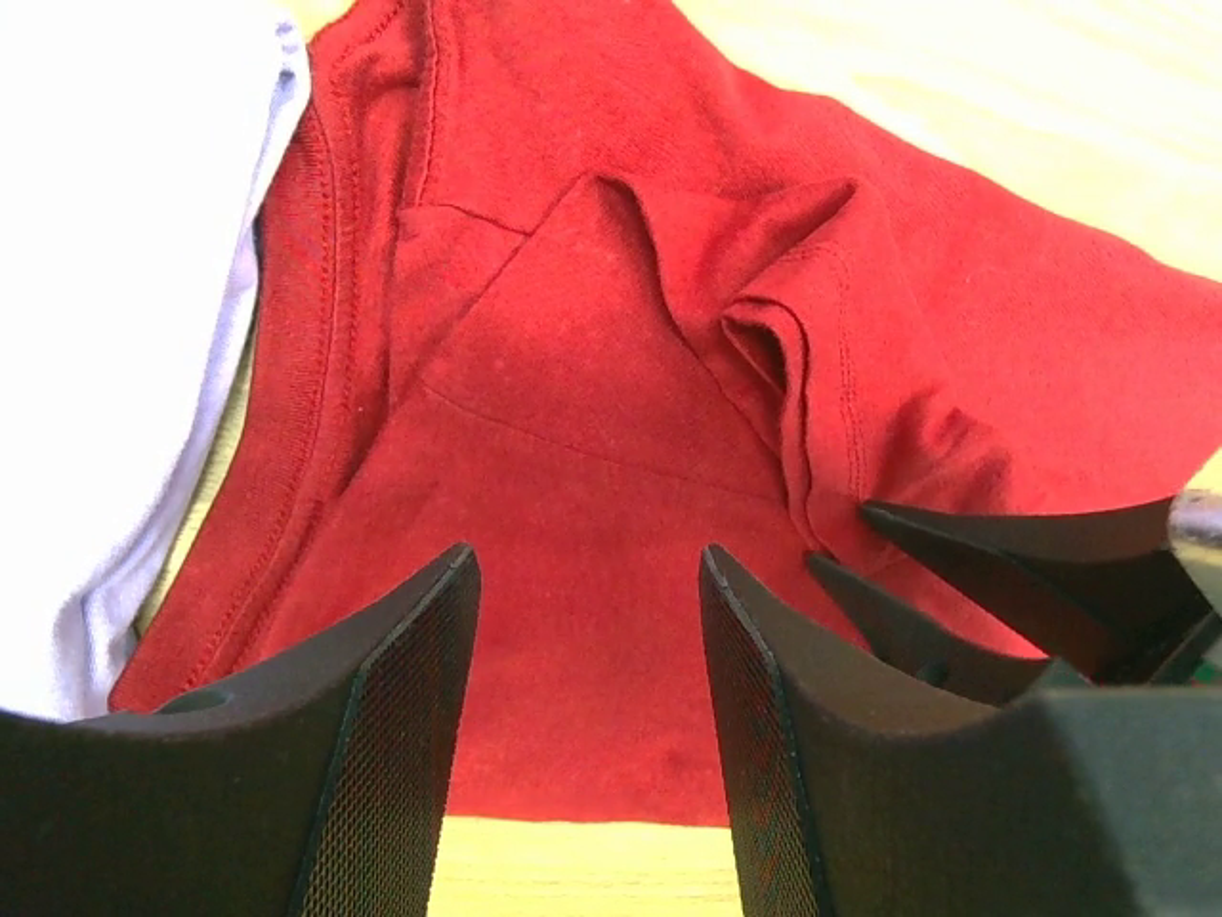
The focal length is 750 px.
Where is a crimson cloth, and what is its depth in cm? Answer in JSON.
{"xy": [613, 306], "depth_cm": 22.0}
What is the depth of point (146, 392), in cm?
17.0
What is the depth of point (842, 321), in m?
0.226
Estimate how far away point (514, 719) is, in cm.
22.9
